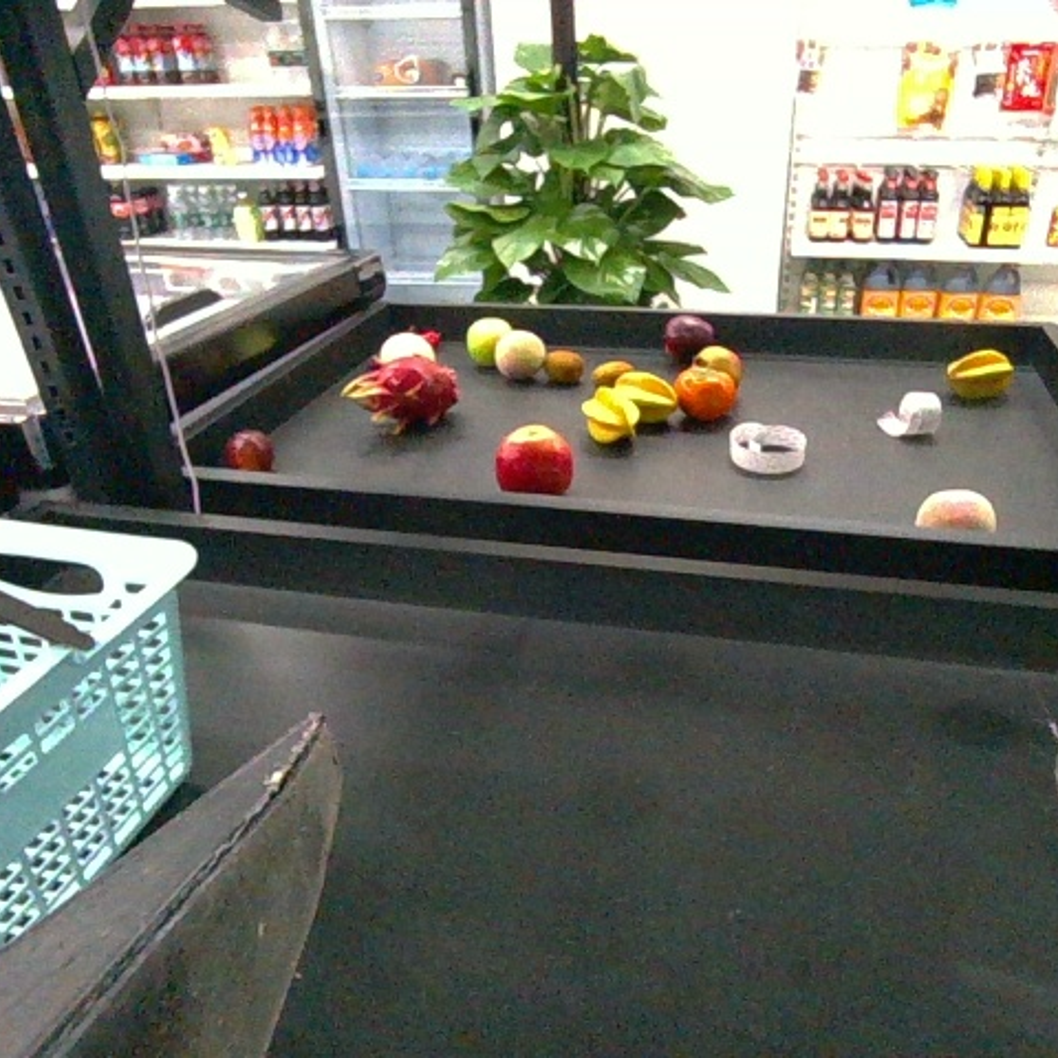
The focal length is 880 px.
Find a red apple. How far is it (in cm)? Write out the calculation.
Location: (534, 452)
Edge pixels: (497, 460), (571, 460)
Size in the image = 571 − 497 = 74 px
True size ≈ 9.1 cm
Distance from the camera = focal length × true size / size in the image = 880 × 9.1 / 74 = 108.2 cm
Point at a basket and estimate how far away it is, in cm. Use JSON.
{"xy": [45, 750], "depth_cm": 50.6}
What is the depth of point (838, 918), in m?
0.574
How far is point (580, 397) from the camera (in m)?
1.389
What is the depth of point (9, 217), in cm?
80.8
